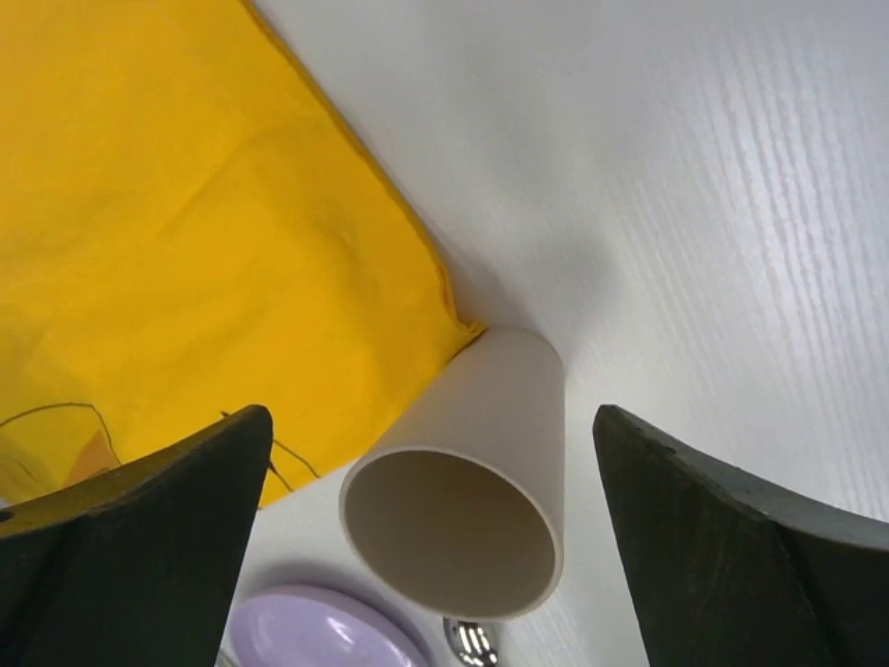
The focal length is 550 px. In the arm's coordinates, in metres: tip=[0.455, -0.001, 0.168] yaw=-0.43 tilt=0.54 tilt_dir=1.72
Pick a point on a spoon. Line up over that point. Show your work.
Spoon: at (470, 639)
Spot straight below the gripper: (526, 263)
Offset right in the image ≈ -0.020 m
Offset up in the image ≈ -0.294 m
Image right, in the arm's axes = (cos(yaw), sin(yaw)) = (cos(-0.43), sin(-0.43)) = (0.909, -0.417)
Image up, in the arm's axes = (-sin(yaw), cos(yaw)) = (0.417, 0.909)
Move = offset right × image right + offset up × image up = -0.020 × (0.909, -0.417) + (-0.294) × (0.417, 0.909) = (-0.141, -0.259) m
Goal = tip + move = (0.455, -0.001) + (-0.141, -0.259) = (0.314, -0.260) m
Length of the move = √((-0.141)² + (-0.259)²) = 0.295 m
Lined up already (within 0.02 m)? 0.295 ≥ 0.02, so no
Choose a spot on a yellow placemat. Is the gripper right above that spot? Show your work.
Yellow placemat: at (211, 256)
Spot straight below the gripper: (526, 263)
Offset right in the image ≈ -0.195 m
Offset up in the image ≈ -0.014 m
Image right, in the arm's axes = (cos(yaw), sin(yaw)) = (cos(-0.43), sin(-0.43)) = (0.909, -0.417)
Image up, in the arm's axes = (-sin(yaw), cos(yaw)) = (0.417, 0.909)
Move = offset right × image right + offset up × image up = -0.195 × (0.909, -0.417) + (-0.014) × (0.417, 0.909) = (-0.183, 0.069) m
Goal = tip + move = (0.455, -0.001) + (-0.183, 0.069) = (0.272, 0.068) m
Length of the move = √((-0.183)² + 0.069²) = 0.196 m
Lined up (within 0.02 m)? 0.196 ≥ 0.02, so no
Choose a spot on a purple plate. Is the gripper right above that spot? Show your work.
Purple plate: at (292, 626)
Spot straight below the gripper: (526, 263)
Offset right in the image ≈ -0.187 m
Offset up in the image ≈ -0.358 m
Image right, in the arm's axes = (cos(yaw), sin(yaw)) = (cos(-0.43), sin(-0.43)) = (0.909, -0.417)
Image up, in the arm's axes = (-sin(yaw), cos(yaw)) = (0.417, 0.909)
Move = offset right × image right + offset up × image up = -0.187 × (0.909, -0.417) + (-0.358) × (0.417, 0.909) = (-0.319, -0.247) m
Goal = tip + move = (0.455, -0.001) + (-0.319, -0.247) = (0.136, -0.248) m
Length of the move = √((-0.319)² + (-0.247)²) = 0.403 m
Lined up (within 0.02 m)? 0.403 ≥ 0.02, so no
